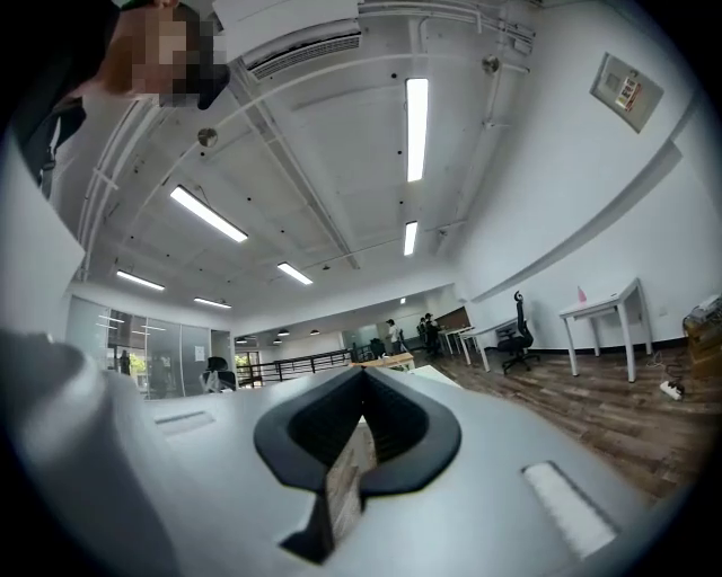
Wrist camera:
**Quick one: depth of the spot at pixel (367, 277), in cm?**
508.5 centimeters

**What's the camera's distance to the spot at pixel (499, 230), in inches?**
94.7 inches

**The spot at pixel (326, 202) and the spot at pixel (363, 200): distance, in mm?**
662 millimeters

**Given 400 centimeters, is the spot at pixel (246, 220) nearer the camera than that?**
yes

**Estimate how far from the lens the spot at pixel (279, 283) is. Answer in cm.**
544.3 centimeters

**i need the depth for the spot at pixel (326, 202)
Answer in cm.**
264.4 centimeters

